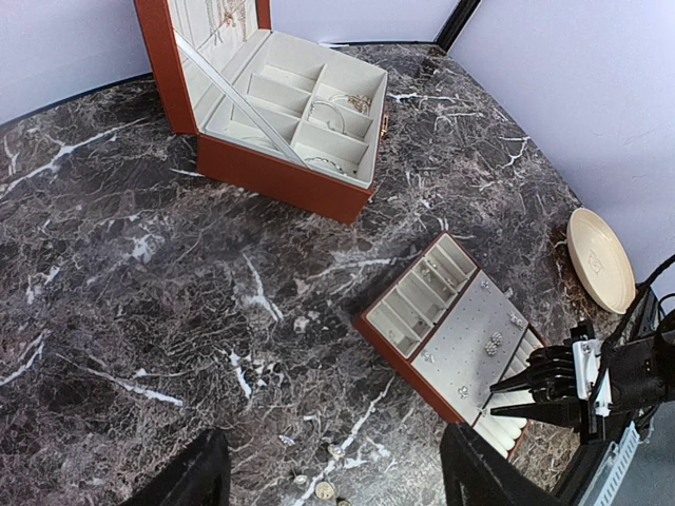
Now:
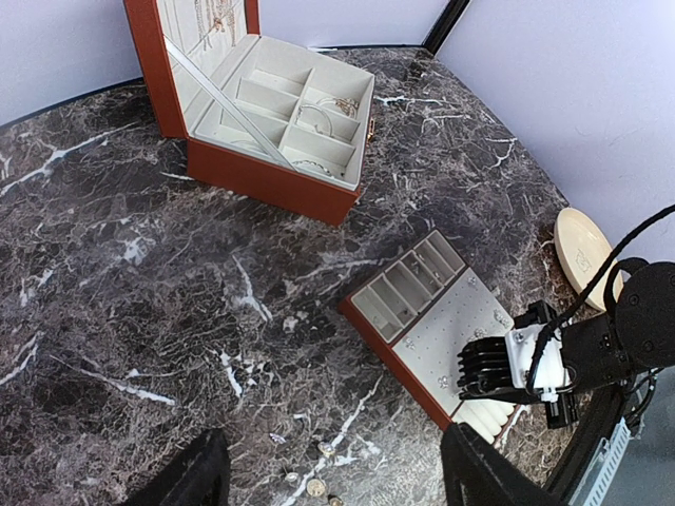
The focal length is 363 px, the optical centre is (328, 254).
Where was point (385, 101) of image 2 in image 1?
[398, 98]
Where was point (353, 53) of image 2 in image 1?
[366, 49]
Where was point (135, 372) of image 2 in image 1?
[143, 372]
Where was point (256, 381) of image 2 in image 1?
[266, 381]
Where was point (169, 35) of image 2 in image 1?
[179, 29]
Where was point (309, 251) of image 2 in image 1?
[321, 250]
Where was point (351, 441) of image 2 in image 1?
[361, 443]
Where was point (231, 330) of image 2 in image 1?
[241, 330]
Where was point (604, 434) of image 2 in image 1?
[614, 438]
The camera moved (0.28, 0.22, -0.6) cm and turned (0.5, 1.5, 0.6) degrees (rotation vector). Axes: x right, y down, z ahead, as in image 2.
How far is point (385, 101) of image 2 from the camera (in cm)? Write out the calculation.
Match in image 1: (398, 98)
Lens distortion: too large to triangulate
Estimated depth ≈ 54.1 cm
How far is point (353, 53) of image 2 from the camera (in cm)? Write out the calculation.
Match in image 1: (366, 49)
Lens distortion: too large to triangulate
Estimated depth ≈ 59.2 cm
